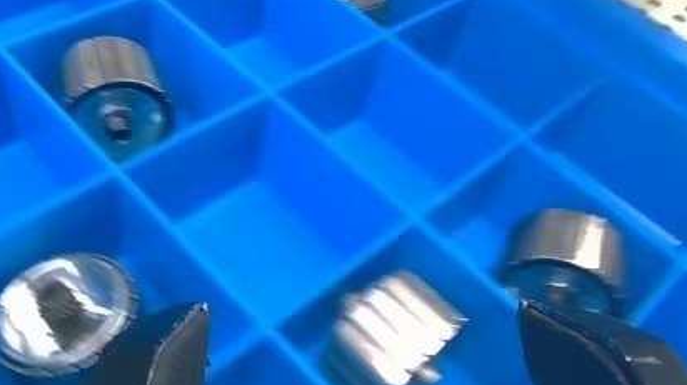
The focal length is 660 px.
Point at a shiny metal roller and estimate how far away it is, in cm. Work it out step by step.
Location: (567, 260)
Edges: (515, 247), (622, 269)
Size in pixels = √((622 - 515)² + (269 - 247)²) = 109 px
Actual size ≈ 3.0 cm
Depth = focal length · actual size / size in pixels = 660 · 3.0 / 109 = 18.2 cm
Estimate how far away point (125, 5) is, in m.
0.20
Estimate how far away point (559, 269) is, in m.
0.18
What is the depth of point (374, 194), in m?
0.18
